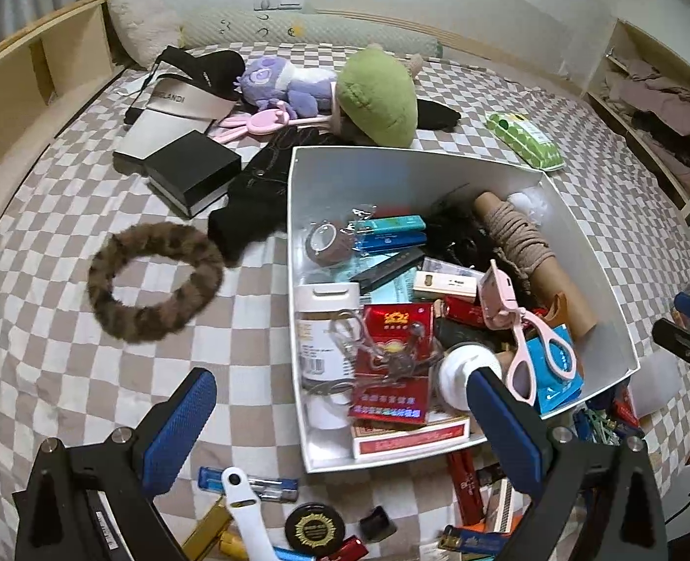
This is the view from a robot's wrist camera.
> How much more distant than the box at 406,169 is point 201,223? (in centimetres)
5.0 cm.
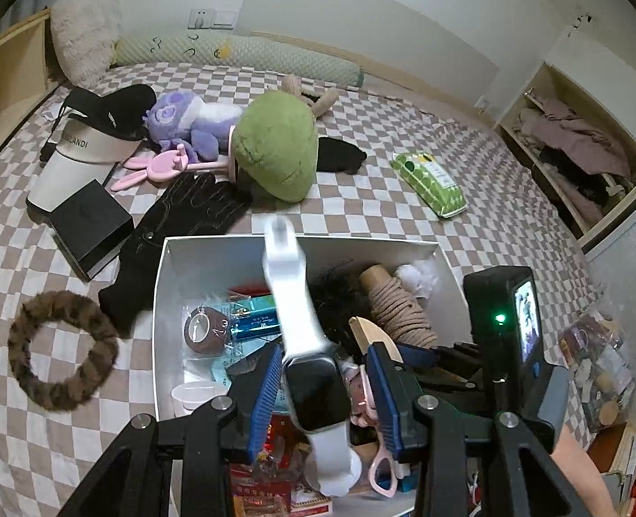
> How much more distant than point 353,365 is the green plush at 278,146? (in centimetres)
8.3 cm.
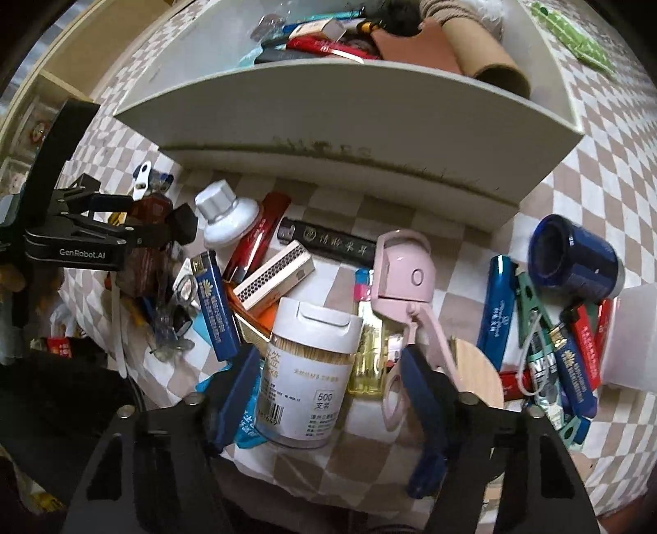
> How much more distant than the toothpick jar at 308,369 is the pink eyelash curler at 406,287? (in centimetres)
2.4 cm.
